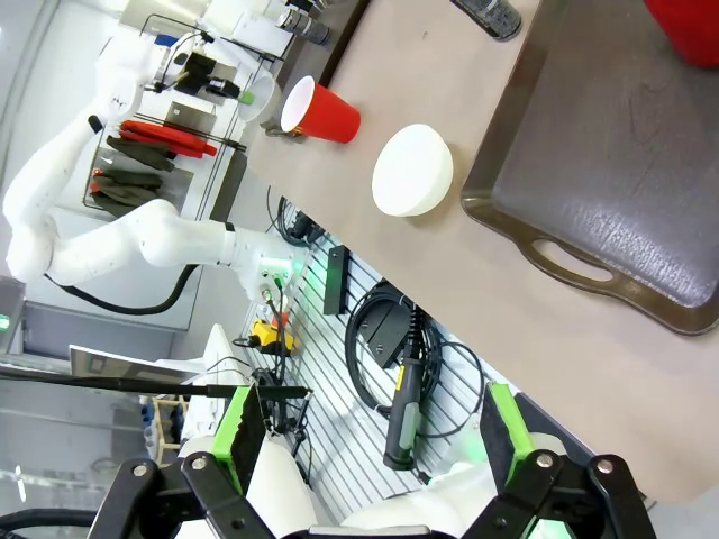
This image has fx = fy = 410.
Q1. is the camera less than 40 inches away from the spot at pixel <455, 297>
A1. Yes.

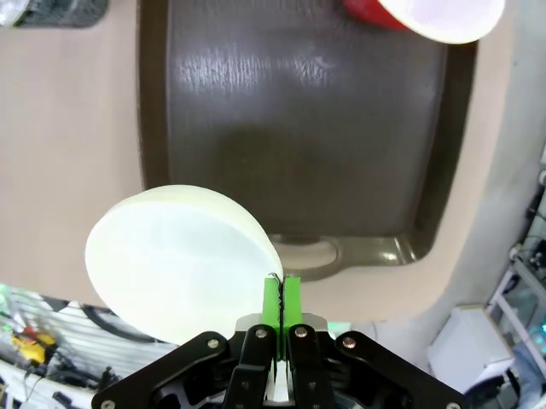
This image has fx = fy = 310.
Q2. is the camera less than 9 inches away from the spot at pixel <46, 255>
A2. No.

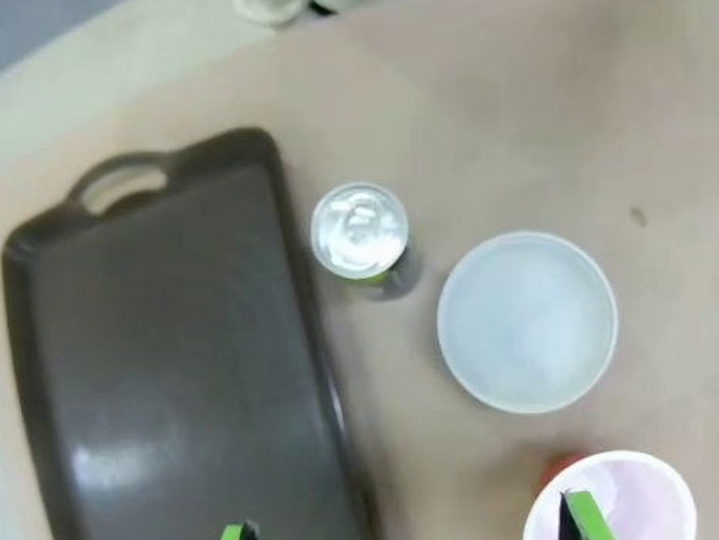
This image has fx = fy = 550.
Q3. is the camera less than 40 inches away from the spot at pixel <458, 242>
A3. Yes.

